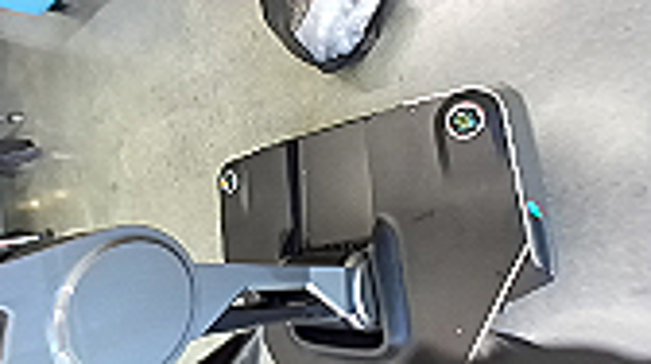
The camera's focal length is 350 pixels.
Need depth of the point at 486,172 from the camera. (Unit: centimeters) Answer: 51.8 centimeters
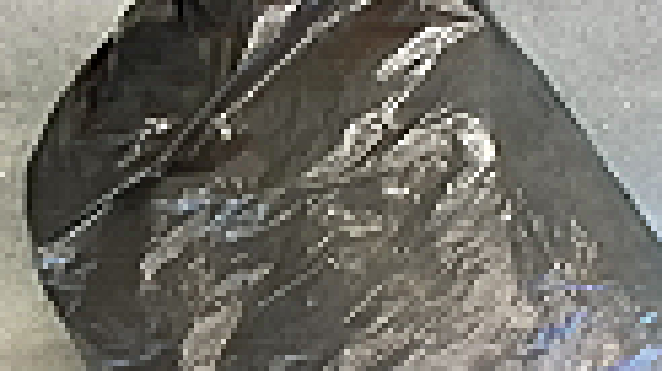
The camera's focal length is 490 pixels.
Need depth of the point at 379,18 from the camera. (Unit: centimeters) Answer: 19.3 centimeters
